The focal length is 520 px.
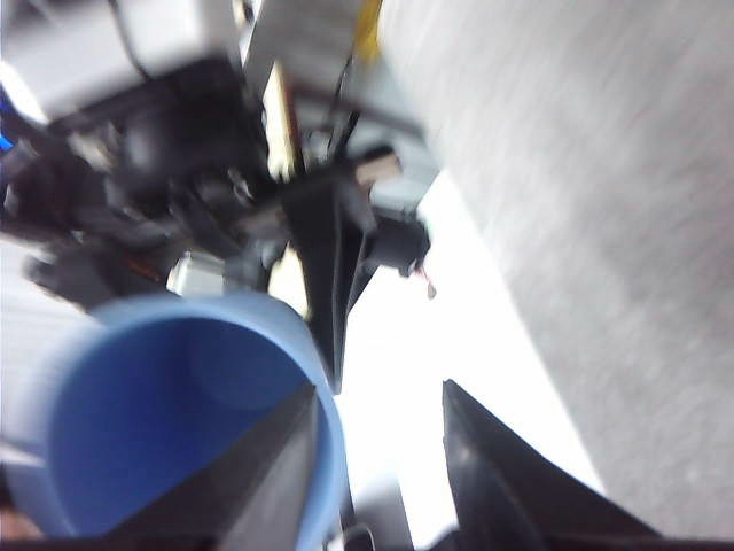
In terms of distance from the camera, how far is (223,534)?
0.068 meters

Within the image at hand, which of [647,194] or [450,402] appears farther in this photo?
[647,194]

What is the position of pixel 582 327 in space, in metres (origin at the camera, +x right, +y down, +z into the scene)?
(0.130, 0.034, 0.330)

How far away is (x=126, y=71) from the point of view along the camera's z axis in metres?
0.180

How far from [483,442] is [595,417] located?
0.250 m

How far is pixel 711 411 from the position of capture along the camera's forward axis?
0.253 m

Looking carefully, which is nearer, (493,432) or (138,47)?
(493,432)

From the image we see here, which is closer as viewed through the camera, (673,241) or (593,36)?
(673,241)

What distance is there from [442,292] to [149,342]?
1.071 feet

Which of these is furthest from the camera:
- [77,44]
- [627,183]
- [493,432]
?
[627,183]

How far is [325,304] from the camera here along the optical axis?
0.732ft

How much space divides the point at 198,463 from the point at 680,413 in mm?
232

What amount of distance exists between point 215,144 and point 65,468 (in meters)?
0.125

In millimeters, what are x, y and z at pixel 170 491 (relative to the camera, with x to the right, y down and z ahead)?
(-31, 32, 78)

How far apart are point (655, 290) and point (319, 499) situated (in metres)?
0.234

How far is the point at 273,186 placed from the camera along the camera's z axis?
0.773 feet

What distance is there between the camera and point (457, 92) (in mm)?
514

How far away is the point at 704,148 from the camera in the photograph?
277 mm

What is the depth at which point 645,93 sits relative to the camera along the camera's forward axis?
31.6 cm

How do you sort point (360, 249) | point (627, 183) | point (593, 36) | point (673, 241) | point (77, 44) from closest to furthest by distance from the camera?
1. point (77, 44)
2. point (360, 249)
3. point (673, 241)
4. point (627, 183)
5. point (593, 36)

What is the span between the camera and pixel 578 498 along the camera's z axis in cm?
7.6

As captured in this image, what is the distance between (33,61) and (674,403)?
12.47 inches

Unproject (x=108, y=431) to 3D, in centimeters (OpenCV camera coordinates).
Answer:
(-8.7, 5.1, 17.0)
